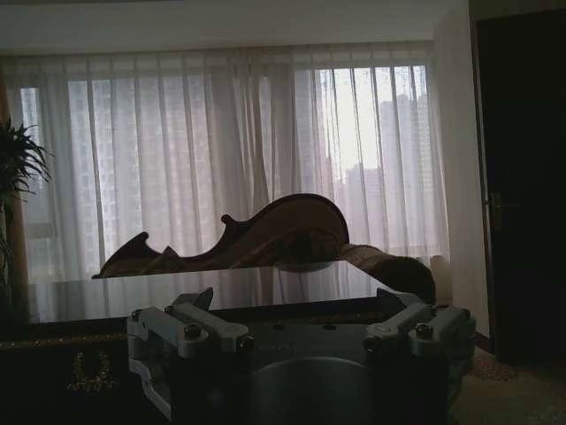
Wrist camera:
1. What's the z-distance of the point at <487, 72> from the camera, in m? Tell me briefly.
Relative to the camera, the point at <487, 72> sits at a depth of 1.945 m.
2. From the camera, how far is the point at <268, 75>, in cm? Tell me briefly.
The range from the camera to the point at <268, 75> is 288.5 cm.
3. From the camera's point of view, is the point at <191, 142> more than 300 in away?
no
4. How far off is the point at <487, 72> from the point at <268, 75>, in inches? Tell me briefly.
The distance from the point at <268, 75> to the point at <487, 72> is 63.9 in.
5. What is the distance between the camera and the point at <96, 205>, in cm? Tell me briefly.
The depth of the point at <96, 205> is 278.3 cm.
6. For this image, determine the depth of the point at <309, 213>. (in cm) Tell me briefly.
The depth of the point at <309, 213> is 224.2 cm.
